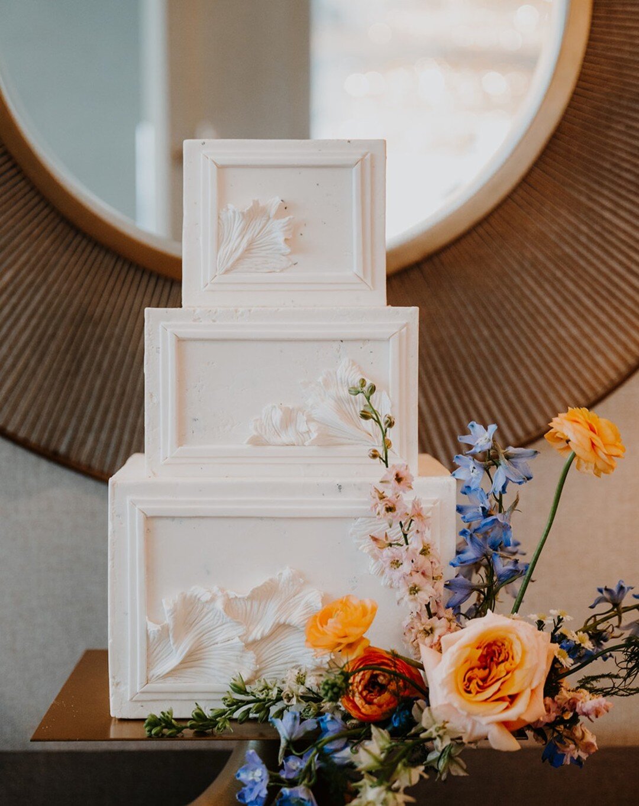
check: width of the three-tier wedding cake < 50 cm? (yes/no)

yes

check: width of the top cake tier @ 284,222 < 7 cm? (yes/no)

no

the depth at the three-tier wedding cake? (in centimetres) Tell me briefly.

89.6 cm, roughly.

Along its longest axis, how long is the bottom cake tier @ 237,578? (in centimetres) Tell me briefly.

About 27.5 cm, I think.

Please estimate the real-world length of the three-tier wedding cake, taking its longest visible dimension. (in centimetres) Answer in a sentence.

It's 43.1 cm long.

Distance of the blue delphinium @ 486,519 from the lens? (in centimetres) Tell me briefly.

Depth: 83.8 cm.

